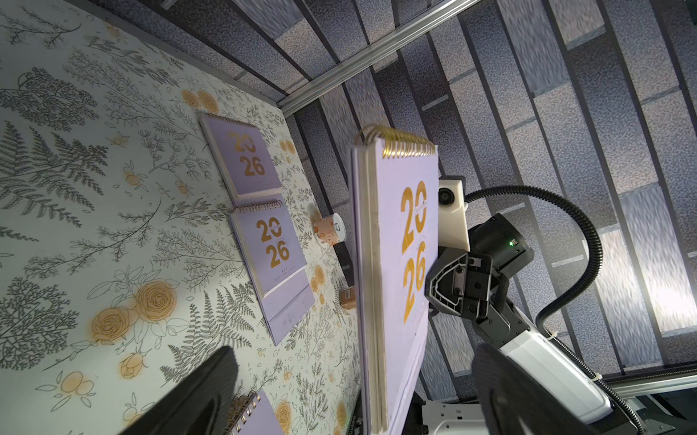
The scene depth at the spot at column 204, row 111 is 418 mm.
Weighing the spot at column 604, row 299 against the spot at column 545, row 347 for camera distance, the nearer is the spot at column 545, row 347.
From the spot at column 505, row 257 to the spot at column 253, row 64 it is 620 mm.
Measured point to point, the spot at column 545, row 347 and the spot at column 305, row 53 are 721 mm apart.
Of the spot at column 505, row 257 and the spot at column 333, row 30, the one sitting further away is the spot at column 333, row 30.
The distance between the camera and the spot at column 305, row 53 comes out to 604 mm.
